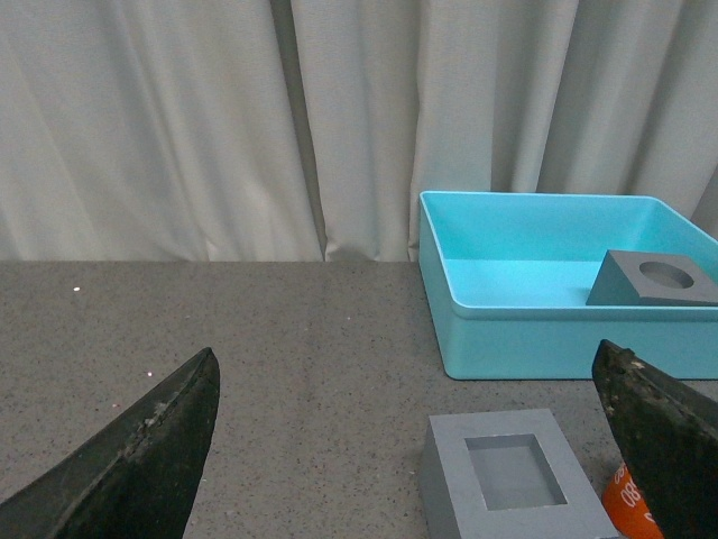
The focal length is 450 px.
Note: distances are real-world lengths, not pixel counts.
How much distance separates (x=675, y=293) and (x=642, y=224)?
0.207 metres

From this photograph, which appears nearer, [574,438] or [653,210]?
[574,438]

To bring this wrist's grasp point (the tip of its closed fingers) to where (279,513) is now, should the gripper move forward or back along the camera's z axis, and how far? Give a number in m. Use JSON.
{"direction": "forward", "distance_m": 0.232}

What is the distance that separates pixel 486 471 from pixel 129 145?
1.678ft

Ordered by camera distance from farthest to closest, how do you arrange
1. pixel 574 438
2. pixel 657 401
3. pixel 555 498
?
pixel 574 438, pixel 555 498, pixel 657 401

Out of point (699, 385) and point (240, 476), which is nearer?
point (240, 476)

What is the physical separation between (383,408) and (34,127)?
504 millimetres

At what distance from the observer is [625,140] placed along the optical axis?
58.1cm

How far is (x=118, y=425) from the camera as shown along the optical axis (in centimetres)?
7.3

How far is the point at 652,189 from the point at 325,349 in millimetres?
500

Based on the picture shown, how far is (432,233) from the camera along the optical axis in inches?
19.25

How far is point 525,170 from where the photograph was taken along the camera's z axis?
56.8 cm

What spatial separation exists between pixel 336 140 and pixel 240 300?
0.733 feet

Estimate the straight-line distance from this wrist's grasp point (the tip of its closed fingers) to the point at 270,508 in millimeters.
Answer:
293

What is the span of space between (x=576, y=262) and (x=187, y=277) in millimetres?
541

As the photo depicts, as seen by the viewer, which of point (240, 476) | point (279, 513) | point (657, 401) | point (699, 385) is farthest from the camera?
point (699, 385)

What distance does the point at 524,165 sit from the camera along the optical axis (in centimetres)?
56.6

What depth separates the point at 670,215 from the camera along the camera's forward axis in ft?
1.857

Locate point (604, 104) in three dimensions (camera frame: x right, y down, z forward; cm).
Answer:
(29.6, -20.6, 53.5)

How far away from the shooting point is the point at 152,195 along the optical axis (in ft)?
1.856

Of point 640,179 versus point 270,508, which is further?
point 640,179

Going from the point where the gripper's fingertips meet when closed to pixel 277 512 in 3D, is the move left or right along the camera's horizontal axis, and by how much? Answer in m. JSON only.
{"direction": "left", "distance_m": 0.071}

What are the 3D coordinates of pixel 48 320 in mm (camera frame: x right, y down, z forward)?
(-356, 51, 511)

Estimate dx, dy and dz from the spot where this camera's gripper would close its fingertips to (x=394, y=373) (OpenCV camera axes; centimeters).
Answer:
(2.6, 8.0, 35.3)

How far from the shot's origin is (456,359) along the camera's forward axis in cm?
42.8

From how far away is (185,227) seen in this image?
600 millimetres

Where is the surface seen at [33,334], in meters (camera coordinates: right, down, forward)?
(-0.359, 0.064, 0.490)
